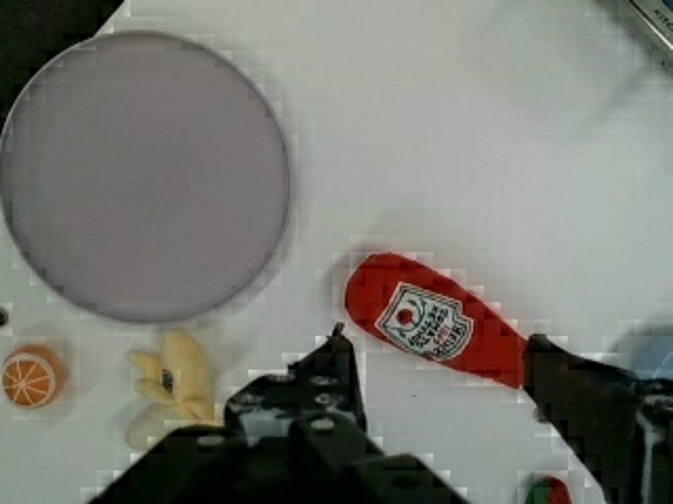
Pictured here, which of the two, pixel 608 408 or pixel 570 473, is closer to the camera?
pixel 608 408

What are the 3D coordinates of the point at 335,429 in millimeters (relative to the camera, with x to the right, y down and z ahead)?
(0, 30, 110)

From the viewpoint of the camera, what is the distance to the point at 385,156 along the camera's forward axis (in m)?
0.572

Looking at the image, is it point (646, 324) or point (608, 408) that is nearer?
point (608, 408)

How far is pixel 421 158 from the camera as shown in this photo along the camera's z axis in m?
0.573

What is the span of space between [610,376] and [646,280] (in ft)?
1.623

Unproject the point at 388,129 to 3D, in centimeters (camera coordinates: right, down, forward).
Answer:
(4.5, -10.8, 57.2)

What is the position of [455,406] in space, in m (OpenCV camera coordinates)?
(0.105, 0.137, 0.580)

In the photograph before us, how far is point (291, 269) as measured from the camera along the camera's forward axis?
1.878ft

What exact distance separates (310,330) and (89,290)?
0.193 metres

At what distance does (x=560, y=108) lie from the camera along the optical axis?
1.892ft

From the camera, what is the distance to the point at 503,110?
0.575m

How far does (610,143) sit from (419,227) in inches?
7.26

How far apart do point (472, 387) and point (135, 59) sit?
15.78 inches

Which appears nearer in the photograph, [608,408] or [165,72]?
[608,408]

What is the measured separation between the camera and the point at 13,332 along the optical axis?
0.563m

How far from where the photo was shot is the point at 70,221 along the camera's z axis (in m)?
0.546

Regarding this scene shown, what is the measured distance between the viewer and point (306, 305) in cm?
57.3

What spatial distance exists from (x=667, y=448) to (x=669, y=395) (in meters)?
0.014

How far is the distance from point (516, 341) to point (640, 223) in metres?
0.156

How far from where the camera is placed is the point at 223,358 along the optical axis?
1.869ft
